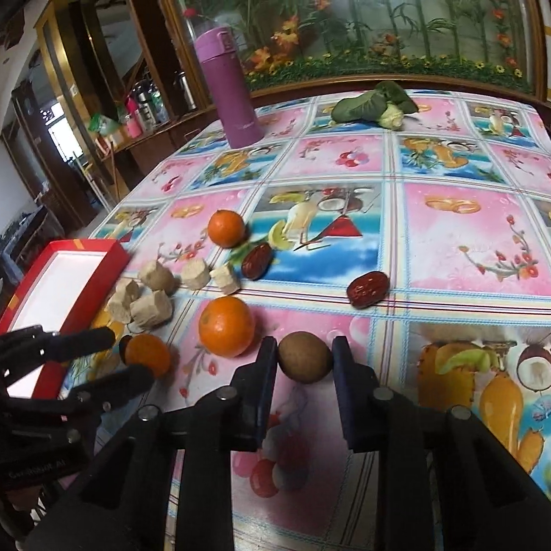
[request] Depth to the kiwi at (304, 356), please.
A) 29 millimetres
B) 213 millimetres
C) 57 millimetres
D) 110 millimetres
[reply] D
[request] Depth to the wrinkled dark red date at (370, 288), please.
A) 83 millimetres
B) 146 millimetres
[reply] B
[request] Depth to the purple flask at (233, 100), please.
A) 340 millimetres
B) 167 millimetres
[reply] A
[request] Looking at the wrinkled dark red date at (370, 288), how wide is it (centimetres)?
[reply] 1.8 centimetres
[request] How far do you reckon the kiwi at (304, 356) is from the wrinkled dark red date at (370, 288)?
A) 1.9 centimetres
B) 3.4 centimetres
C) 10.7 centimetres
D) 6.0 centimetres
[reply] D
